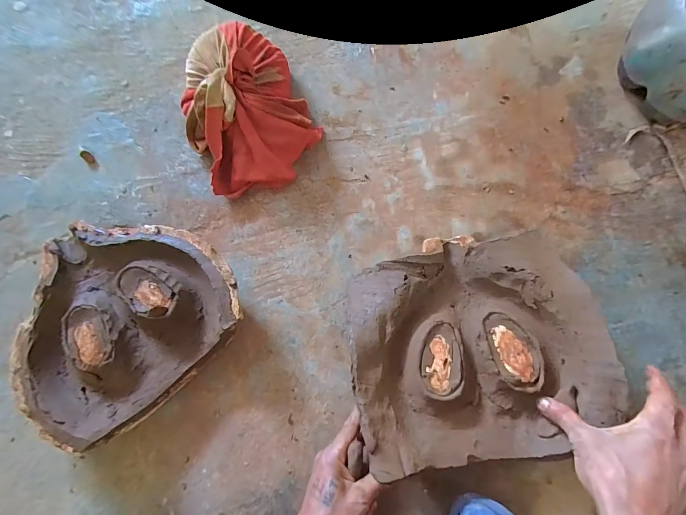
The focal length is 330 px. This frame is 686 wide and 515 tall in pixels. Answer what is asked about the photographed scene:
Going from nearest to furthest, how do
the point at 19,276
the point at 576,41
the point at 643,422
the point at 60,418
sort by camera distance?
the point at 643,422 → the point at 60,418 → the point at 19,276 → the point at 576,41

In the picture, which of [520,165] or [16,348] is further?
[520,165]

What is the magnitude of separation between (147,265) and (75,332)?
0.116 metres

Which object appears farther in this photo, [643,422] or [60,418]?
[60,418]

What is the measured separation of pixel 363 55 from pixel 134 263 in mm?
488

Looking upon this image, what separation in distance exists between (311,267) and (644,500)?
421 mm

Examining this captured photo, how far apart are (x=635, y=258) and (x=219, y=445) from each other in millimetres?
653

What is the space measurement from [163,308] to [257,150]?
0.841 feet

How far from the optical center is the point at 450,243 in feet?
1.524

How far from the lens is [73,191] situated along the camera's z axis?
1.723 ft

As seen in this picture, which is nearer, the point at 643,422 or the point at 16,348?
the point at 643,422

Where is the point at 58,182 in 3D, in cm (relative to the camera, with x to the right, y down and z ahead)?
(-44.7, -11.8, 52.2)

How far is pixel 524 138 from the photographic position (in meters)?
0.543

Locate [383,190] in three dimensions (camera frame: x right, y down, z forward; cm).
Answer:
(6.4, -10.6, 52.4)

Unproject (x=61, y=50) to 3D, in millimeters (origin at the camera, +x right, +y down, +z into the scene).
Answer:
(-473, -348, 560)

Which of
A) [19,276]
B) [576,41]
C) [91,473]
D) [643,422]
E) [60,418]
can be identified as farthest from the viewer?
[576,41]

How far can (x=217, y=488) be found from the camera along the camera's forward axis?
16.94 inches

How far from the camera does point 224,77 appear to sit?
45.5 centimetres

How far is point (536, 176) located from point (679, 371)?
0.334m

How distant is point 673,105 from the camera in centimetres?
48.8

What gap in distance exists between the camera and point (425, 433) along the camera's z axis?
40.6cm

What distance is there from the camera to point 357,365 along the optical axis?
395 mm

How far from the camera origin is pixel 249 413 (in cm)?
45.2
